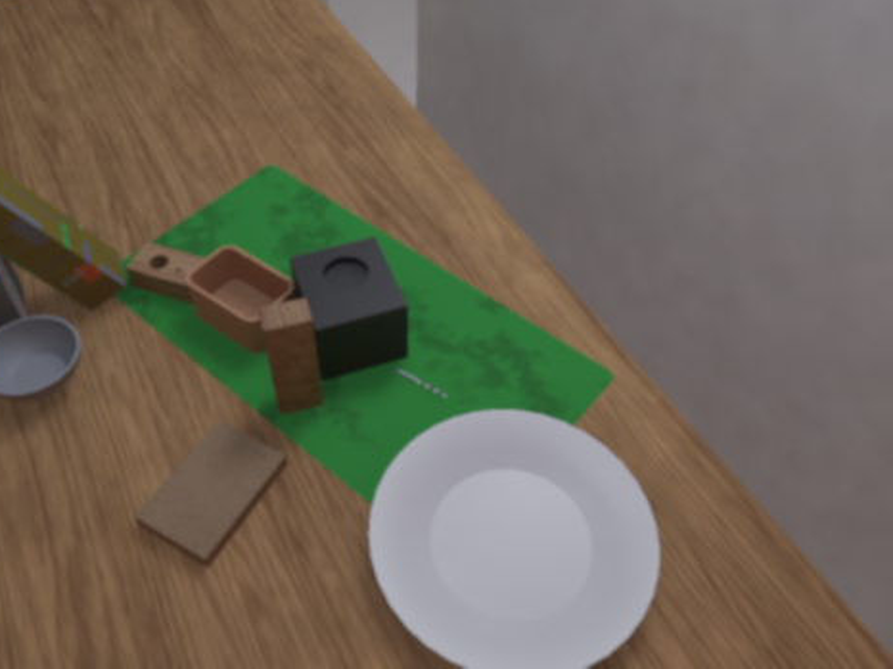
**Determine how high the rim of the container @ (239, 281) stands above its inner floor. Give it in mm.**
45

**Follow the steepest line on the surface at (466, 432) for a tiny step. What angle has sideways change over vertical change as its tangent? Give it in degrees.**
66

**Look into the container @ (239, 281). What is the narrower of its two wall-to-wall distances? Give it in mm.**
56

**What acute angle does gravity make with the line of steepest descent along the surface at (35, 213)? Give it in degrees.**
29

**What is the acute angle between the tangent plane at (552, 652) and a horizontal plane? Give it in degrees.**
24

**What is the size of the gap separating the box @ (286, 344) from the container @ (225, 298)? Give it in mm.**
49

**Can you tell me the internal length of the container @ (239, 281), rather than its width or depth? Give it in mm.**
88

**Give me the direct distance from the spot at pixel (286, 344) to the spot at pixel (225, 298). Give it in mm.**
183

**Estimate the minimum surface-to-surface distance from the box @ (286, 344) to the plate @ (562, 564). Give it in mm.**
94

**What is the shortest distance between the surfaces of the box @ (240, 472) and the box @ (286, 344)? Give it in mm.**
37

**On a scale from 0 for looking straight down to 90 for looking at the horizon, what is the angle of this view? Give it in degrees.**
39

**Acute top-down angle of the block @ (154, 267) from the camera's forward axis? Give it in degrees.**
74

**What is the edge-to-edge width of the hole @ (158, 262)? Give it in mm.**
20

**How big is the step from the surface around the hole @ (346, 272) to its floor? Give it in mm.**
9

